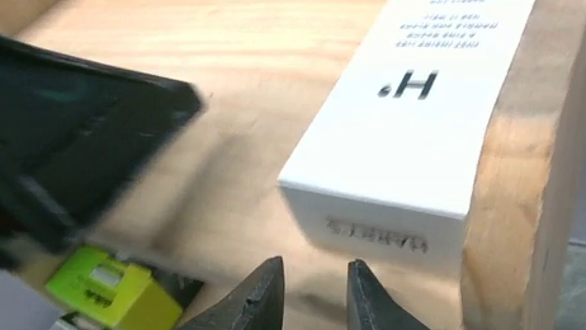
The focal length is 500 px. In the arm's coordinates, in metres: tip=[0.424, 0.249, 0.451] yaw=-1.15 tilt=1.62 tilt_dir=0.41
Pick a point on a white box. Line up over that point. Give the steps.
White box: pixel (376, 180)
Spot straight below the gripper: (321, 288)
Offset right in the image ≈ 0.025 m
Offset up in the image ≈ 0.009 m
Image right, in the arm's axes = (cos(yaw), sin(yaw)) = (cos(-1.15), sin(-1.15)) = (0.408, -0.913)
Image up, in the arm's axes = (-sin(yaw), cos(yaw)) = (0.913, 0.408)
Move = offset right × image right + offset up × image up = 0.025 × (0.408, -0.913) + 0.009 × (0.913, 0.408) = (0.018, -0.019) m
New position = tip + move = (0.424, 0.249) + (0.018, -0.019) = (0.442, 0.230) m
Length of the move = √(0.018² + (-0.019)²) = 0.026 m
Already lined up (within 0.02 m)? 0.026 ≥ 0.02, so no
